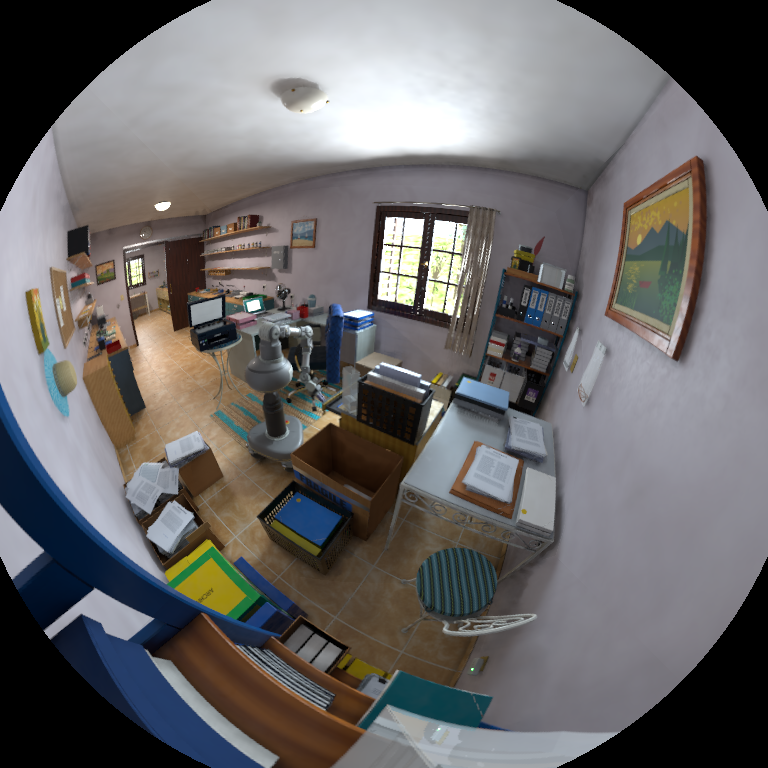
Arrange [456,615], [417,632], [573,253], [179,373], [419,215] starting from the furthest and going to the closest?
1. [179,373]
2. [419,215]
3. [573,253]
4. [417,632]
5. [456,615]

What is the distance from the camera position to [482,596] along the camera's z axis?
29.07 inches

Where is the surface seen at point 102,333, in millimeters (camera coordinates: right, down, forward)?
(-4022, -722, 1941)

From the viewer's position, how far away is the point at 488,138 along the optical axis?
1101mm

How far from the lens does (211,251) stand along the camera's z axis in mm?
3884

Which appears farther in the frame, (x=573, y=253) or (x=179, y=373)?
(x=179, y=373)

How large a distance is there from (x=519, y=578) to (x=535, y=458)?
64.9 centimetres

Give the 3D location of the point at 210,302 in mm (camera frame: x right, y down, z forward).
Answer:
(-1717, -806, 2013)

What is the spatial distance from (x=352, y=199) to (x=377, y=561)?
3.50m

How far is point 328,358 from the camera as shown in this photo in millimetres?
2292

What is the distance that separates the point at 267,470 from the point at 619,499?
2179 millimetres

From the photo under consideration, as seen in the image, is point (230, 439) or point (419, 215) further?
point (419, 215)

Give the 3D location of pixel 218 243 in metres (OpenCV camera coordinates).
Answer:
(-3.531, -2.998, 4.022)

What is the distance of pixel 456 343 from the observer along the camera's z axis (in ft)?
8.44

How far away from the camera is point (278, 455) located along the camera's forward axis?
1693 mm

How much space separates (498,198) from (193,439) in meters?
3.30

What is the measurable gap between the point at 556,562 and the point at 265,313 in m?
3.76

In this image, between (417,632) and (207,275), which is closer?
(417,632)

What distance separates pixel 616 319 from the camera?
0.79m

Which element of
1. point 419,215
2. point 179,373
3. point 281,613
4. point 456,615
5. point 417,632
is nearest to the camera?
point 281,613

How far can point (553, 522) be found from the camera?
0.78m

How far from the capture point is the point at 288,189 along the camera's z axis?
9.060ft

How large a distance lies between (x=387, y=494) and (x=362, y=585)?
0.60 m
